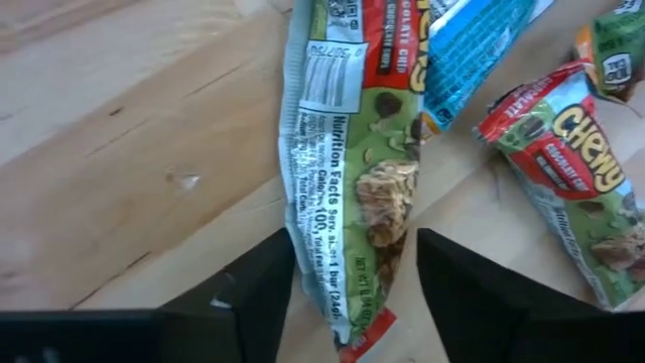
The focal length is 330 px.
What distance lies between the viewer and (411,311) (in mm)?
132

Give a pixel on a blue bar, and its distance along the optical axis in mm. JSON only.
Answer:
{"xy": [470, 45], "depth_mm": 98}

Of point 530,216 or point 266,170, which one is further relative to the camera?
point 530,216

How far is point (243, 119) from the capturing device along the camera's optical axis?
9.9cm

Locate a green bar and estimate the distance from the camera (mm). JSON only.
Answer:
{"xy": [353, 172], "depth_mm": 94}

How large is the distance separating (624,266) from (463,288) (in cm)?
10.9

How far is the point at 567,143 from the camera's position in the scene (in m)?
0.107

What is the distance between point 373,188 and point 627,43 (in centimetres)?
10.6

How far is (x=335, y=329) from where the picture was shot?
92 mm

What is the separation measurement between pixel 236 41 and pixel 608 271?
170 mm

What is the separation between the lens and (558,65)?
0.430 ft

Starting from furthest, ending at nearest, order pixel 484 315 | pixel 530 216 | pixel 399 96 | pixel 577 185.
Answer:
pixel 530 216 → pixel 577 185 → pixel 399 96 → pixel 484 315

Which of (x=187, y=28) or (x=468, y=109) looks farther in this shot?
(x=468, y=109)

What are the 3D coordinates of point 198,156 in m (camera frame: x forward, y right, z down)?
(0.097, -0.038, -0.008)

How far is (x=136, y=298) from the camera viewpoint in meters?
0.099

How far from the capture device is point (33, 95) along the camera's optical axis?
0.273ft

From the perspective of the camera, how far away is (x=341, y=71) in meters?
0.086

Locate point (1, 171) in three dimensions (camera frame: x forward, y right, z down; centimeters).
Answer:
(8.4, -8.4, -0.3)

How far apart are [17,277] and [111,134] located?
0.047 m
